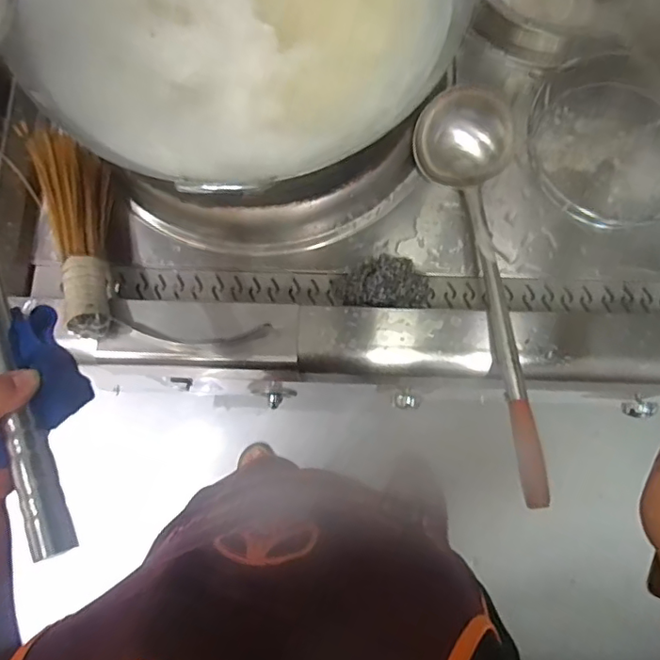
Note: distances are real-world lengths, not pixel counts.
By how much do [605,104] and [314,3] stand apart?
428 millimetres

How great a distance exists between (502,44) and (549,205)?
263 mm

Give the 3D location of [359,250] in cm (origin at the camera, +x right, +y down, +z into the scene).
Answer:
(4.0, -10.7, 77.4)

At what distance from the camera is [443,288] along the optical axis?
2.481ft

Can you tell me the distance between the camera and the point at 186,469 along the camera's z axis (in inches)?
59.37

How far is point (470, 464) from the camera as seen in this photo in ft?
4.65

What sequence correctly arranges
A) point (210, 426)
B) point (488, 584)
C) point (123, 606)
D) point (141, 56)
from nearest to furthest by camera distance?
point (123, 606)
point (141, 56)
point (488, 584)
point (210, 426)

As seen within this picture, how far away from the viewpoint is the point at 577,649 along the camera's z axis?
132.9cm

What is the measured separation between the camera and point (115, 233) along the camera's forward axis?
81.1 cm

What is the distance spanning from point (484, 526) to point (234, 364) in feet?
3.15

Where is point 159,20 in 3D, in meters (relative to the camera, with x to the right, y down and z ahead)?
(-0.193, -0.351, 0.659)

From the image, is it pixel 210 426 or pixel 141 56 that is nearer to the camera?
pixel 141 56

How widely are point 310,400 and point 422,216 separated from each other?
0.80 metres

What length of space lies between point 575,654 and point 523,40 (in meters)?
1.33

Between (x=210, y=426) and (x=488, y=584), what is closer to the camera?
(x=488, y=584)

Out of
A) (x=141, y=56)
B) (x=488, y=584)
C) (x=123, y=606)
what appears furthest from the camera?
(x=488, y=584)

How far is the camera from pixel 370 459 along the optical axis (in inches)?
58.51

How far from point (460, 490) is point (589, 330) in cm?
82.6

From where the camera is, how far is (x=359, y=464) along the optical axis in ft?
4.88

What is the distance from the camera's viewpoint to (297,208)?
741 millimetres

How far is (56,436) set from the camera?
4.390 feet

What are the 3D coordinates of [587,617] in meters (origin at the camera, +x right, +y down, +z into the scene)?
(0.622, 0.692, 1.342)
